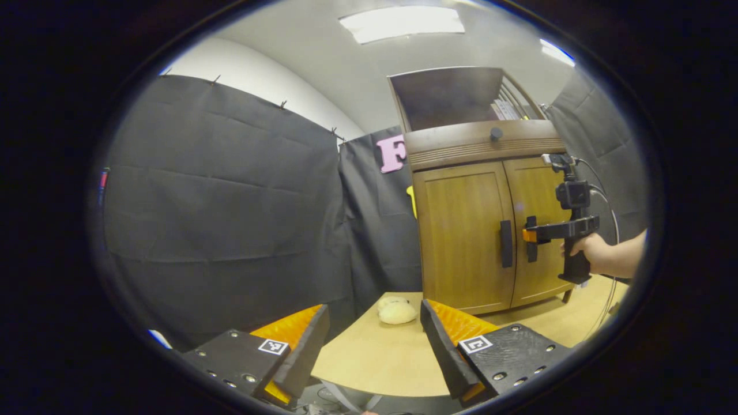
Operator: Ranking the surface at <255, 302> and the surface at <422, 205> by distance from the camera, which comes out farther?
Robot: surface at <255, 302>
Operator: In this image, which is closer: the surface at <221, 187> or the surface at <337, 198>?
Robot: surface at <221, 187>
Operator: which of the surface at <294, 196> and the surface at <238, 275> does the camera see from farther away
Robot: surface at <294, 196>
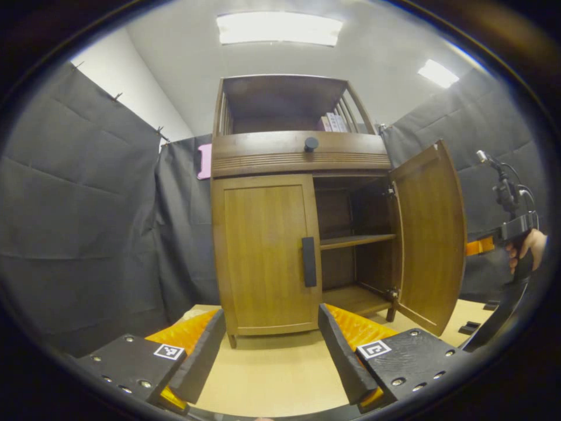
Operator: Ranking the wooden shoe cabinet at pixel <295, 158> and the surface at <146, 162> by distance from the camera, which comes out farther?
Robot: surface at <146, 162>
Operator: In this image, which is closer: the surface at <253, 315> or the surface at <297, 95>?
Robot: surface at <253, 315>
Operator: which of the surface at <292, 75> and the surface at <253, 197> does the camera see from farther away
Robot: surface at <292, 75>
